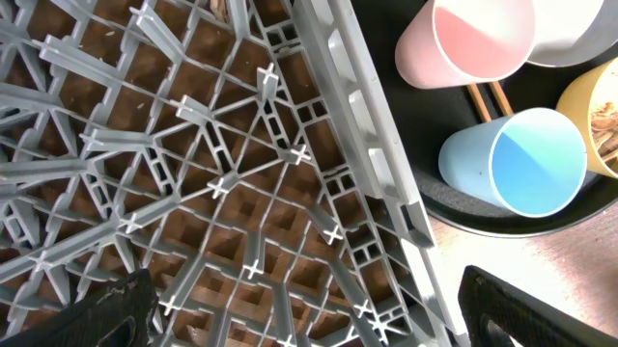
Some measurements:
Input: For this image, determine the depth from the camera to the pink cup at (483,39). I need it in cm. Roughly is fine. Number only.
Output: 23
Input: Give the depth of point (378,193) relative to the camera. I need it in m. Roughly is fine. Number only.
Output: 0.24
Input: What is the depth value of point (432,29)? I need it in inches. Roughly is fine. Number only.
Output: 8
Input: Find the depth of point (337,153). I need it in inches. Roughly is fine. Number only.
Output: 11
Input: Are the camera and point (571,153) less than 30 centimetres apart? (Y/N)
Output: Y
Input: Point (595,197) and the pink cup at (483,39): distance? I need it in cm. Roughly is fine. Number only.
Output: 23
